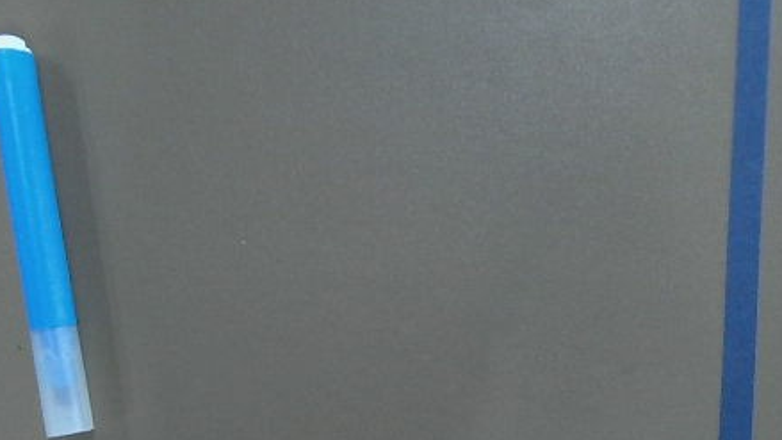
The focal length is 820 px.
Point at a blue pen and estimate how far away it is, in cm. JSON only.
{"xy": [13, 72], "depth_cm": 26.8}
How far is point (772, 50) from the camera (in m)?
0.26
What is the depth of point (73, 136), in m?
0.28
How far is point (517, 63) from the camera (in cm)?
26.7
